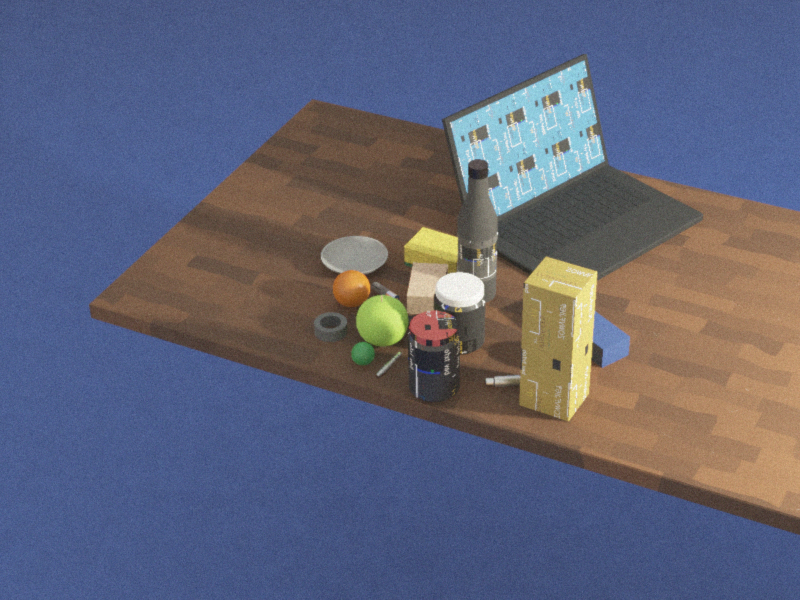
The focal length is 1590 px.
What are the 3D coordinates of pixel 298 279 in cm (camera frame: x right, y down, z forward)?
(-15.9, -3.2, 249.0)

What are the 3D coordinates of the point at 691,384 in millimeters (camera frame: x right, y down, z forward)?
(416, 121, 2264)

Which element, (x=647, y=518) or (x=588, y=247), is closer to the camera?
(x=588, y=247)

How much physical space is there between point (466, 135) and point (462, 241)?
9.00 inches

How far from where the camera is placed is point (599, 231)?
8.410 feet

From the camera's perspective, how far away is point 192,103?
183.77 inches

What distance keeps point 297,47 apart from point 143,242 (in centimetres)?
112.9

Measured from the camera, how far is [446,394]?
2231mm

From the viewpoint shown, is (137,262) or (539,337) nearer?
(539,337)

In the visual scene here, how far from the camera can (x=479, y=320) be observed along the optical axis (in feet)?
7.545

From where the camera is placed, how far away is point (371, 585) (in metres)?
3.097

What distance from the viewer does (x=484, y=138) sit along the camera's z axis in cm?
254.7

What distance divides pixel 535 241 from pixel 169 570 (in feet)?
3.601

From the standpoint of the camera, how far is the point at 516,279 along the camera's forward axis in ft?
8.137

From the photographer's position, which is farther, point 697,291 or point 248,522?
point 248,522

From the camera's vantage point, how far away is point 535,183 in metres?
2.630

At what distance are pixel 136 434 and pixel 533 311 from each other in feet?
5.144

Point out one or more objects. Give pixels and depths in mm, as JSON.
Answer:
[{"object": "laptop", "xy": [559, 176], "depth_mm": 2662}, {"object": "box", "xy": [423, 286], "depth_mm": 2409}]
